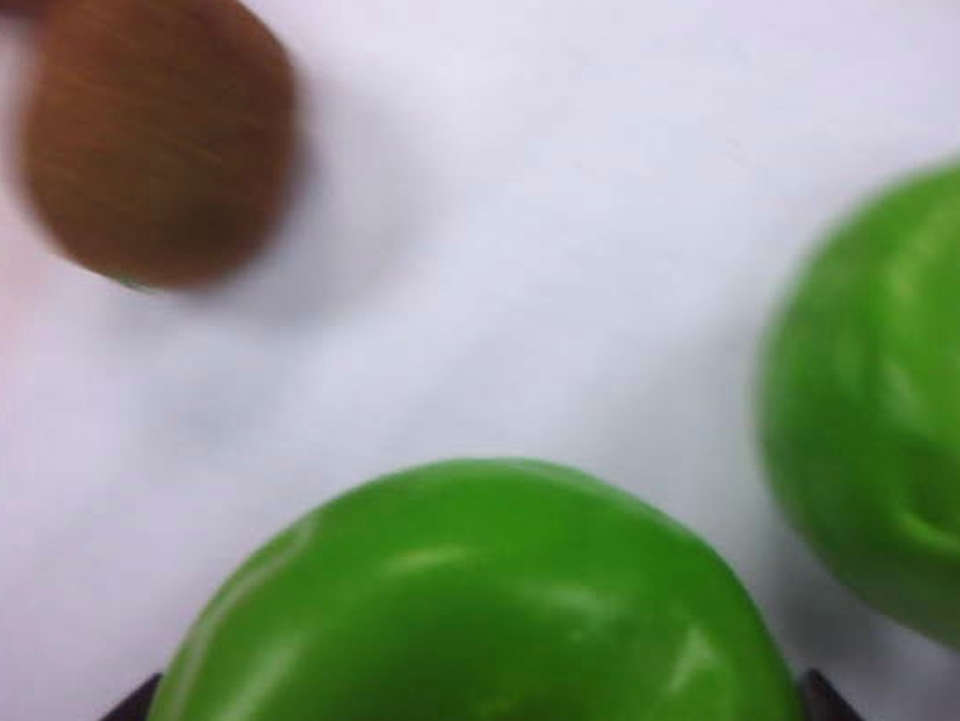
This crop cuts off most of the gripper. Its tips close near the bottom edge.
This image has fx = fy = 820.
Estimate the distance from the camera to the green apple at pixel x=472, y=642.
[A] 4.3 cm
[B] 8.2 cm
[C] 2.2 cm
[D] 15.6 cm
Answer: B
